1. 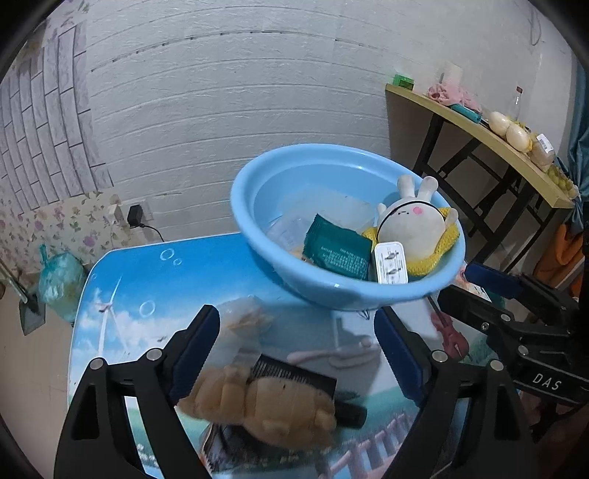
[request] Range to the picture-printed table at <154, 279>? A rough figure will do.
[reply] 239 mm
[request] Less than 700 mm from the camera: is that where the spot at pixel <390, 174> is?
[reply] yep
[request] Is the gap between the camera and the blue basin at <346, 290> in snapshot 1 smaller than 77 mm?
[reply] nope
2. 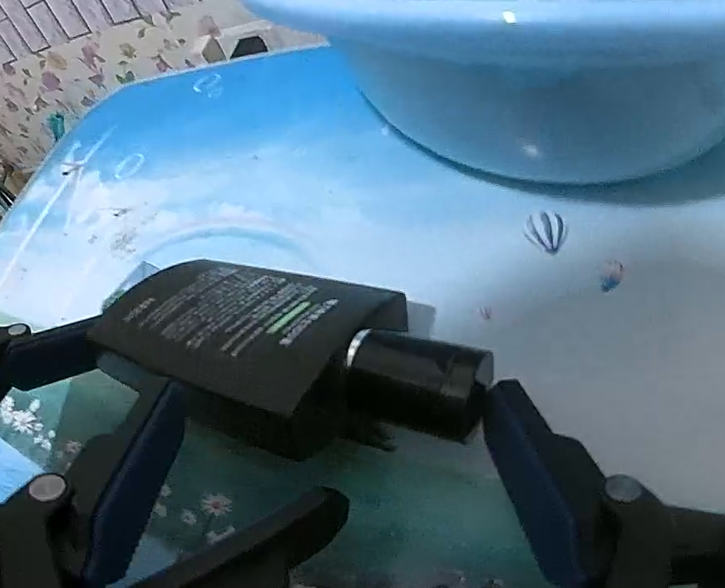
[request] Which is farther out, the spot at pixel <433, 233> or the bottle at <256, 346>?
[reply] the spot at pixel <433, 233>
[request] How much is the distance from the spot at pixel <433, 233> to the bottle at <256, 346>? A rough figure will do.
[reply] 88 mm
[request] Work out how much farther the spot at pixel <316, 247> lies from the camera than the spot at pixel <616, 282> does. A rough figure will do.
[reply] 47 mm
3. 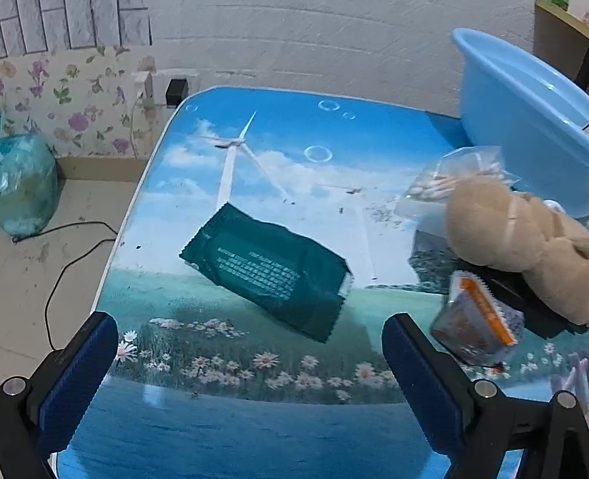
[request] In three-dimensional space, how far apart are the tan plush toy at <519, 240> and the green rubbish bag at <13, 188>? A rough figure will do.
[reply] 983 mm
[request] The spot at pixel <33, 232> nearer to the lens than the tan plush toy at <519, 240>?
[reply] nope
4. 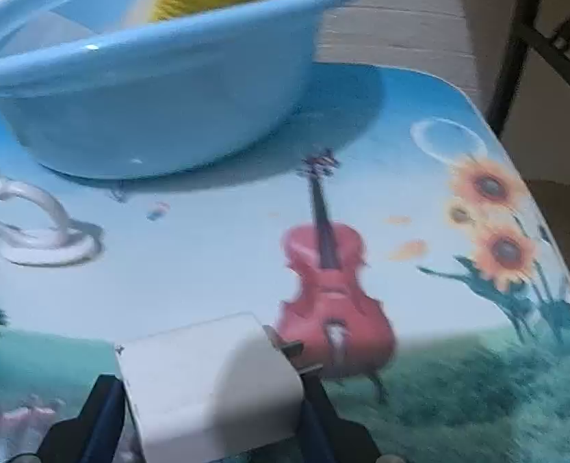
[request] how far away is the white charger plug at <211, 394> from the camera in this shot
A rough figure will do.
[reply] 99 mm
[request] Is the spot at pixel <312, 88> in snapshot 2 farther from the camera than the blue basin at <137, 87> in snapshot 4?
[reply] yep
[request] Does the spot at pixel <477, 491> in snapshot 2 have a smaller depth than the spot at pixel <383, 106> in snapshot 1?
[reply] yep
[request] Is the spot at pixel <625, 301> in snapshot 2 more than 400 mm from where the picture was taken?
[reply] nope
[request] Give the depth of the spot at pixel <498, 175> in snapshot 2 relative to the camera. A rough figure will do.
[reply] 195 mm
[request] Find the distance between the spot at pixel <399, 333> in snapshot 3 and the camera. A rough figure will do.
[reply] 104 mm
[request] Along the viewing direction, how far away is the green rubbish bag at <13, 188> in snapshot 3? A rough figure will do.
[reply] 641 mm
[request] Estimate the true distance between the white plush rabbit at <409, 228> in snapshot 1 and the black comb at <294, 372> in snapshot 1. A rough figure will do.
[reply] 170 mm
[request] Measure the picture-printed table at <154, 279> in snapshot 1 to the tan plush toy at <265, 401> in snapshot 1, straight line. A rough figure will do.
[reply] 208 mm
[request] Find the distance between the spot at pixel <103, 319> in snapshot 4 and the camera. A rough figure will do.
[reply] 157 mm
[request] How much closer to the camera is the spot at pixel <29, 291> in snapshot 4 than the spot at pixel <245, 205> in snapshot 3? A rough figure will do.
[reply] 43 mm
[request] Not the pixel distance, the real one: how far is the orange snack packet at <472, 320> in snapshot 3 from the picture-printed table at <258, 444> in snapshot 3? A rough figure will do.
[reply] 112 mm
